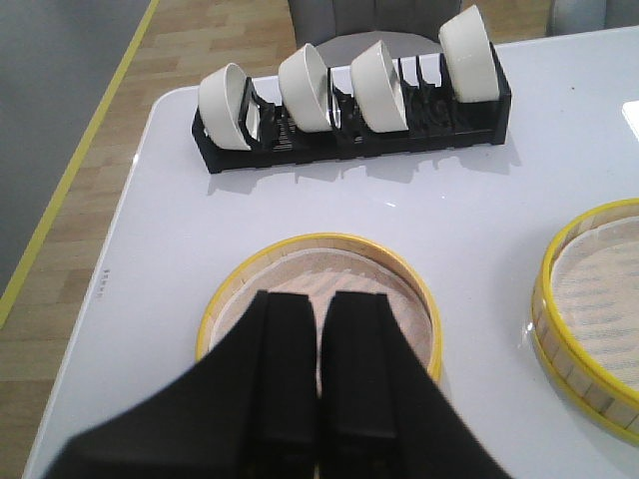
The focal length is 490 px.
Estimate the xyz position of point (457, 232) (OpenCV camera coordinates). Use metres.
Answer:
(0.158, 0.017, 0.563)

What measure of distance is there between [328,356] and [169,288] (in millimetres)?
517

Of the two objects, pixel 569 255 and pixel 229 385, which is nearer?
pixel 229 385

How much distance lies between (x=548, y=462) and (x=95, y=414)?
1.366 feet

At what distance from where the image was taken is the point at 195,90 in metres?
0.829

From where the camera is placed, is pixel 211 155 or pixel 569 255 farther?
pixel 211 155

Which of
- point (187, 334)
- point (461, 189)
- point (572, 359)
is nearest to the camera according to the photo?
point (572, 359)

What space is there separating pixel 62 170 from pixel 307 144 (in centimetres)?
176.0

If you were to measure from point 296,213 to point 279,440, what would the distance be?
55.0 centimetres

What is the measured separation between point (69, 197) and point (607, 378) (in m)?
2.041

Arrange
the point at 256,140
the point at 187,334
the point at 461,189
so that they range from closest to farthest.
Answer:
the point at 187,334 → the point at 461,189 → the point at 256,140

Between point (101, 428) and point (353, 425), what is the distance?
0.115 feet

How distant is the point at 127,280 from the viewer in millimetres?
590

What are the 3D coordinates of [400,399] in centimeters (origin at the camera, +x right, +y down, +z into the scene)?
(1.3, 2.9, 7.9)

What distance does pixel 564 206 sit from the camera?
22.10 inches

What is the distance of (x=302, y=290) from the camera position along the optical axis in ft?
1.712

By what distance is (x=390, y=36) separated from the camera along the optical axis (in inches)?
54.64

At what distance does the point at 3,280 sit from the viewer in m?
1.705

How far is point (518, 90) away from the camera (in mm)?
704

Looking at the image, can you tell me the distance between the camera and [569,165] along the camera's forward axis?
599 mm

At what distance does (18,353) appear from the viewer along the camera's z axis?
5.052 ft

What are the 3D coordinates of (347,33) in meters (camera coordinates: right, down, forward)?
(0.080, -0.537, 1.435)

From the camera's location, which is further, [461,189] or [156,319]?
[461,189]
